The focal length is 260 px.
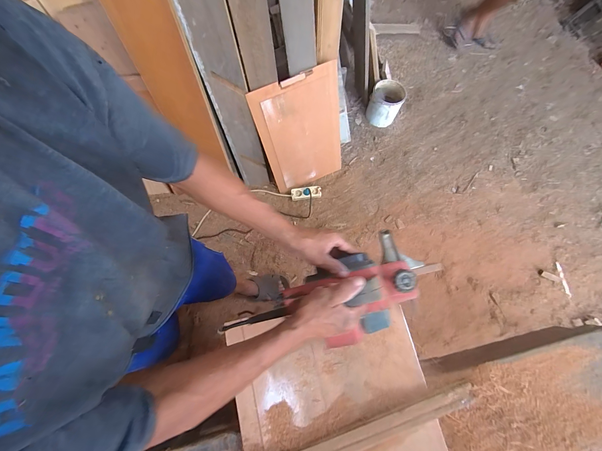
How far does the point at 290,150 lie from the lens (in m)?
1.171

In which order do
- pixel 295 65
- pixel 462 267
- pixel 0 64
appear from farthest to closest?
pixel 462 267
pixel 295 65
pixel 0 64

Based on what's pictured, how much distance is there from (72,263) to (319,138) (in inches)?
43.28

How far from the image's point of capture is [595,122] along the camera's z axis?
151.4 centimetres

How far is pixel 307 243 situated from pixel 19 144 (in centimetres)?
35.1

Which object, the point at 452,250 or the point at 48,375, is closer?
the point at 48,375

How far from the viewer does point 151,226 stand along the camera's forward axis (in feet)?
1.281

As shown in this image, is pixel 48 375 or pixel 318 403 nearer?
pixel 48 375

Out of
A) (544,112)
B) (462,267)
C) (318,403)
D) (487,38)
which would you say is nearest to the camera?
(318,403)

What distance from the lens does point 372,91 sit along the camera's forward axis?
1.408 m

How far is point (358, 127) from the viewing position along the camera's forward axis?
1.536 metres

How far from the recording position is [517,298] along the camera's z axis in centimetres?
122.4

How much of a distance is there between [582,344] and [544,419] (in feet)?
0.530

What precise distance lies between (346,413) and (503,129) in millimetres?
1806

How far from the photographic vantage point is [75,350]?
0.859 feet

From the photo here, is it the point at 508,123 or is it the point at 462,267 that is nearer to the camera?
the point at 462,267

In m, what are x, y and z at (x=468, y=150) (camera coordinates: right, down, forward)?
(0.980, -0.440, 1.493)

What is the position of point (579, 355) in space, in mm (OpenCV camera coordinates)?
(537, 250, 493)

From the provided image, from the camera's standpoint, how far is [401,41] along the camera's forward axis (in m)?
1.777

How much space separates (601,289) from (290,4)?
5.971ft

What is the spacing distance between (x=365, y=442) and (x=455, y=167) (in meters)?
1.440

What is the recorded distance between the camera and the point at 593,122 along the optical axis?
4.968 feet

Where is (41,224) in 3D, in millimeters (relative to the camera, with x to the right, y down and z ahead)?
(-221, -1, 218)
